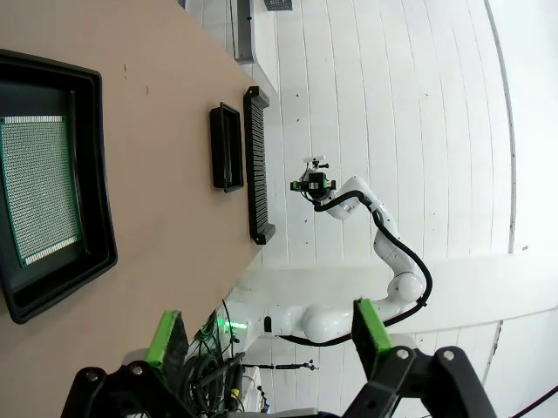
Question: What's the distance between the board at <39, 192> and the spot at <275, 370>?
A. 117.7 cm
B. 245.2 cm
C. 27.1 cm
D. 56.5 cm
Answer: B. 245.2 cm

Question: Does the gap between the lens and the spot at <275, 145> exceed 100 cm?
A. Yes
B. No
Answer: A. Yes

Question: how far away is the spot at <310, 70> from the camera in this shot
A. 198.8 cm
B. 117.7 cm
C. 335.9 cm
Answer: A. 198.8 cm

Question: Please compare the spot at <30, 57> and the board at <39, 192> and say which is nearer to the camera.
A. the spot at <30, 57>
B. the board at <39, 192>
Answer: A. the spot at <30, 57>

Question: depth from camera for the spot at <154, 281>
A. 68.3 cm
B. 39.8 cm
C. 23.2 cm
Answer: B. 39.8 cm

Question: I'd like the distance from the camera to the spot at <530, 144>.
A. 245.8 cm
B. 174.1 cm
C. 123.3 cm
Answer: B. 174.1 cm

